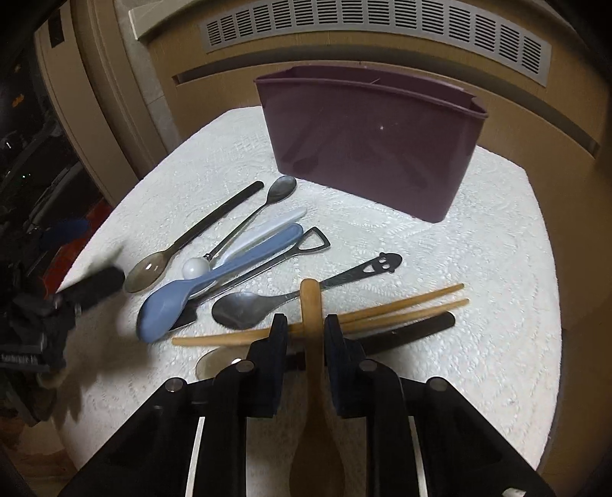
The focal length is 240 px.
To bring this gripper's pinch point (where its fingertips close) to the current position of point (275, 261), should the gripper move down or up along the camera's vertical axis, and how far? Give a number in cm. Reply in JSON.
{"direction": "up", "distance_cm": 3.5}

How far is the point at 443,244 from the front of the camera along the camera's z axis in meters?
0.168

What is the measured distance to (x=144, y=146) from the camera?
0.449 metres

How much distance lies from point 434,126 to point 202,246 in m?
0.203

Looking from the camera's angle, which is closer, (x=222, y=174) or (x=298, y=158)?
(x=298, y=158)

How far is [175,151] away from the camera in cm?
32.3

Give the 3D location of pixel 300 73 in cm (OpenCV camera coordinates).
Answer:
(-0.6, -19.5, 19.1)

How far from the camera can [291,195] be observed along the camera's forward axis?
217 mm

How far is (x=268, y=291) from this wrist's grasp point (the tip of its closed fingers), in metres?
0.045

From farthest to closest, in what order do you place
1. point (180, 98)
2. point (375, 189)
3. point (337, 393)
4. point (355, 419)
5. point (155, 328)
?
point (180, 98), point (375, 189), point (155, 328), point (355, 419), point (337, 393)

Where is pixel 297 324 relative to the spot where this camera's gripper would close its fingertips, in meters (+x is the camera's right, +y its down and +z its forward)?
(-0.006, 0.003, 0.010)

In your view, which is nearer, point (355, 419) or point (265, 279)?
point (355, 419)

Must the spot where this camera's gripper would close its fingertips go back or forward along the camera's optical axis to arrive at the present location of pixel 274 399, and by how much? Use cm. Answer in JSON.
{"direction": "back", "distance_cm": 6.4}

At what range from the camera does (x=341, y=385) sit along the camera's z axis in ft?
0.230

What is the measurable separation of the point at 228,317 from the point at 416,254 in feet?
0.475

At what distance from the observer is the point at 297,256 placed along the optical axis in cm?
17.6

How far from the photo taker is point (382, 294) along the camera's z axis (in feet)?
0.498

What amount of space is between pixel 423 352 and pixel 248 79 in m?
0.494

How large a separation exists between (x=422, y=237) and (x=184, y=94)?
0.597 meters

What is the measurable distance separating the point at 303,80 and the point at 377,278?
15.6 centimetres

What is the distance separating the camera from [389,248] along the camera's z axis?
17.2 cm

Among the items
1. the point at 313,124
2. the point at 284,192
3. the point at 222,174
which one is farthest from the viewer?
the point at 222,174

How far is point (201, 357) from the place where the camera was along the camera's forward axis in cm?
13.8

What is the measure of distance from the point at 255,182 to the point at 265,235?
7.4 centimetres

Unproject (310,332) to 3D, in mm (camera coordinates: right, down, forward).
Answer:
(3, 41, 126)

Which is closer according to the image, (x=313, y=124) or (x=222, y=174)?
(x=313, y=124)

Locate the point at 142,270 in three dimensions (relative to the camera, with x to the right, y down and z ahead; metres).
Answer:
(-0.145, 0.010, 0.173)
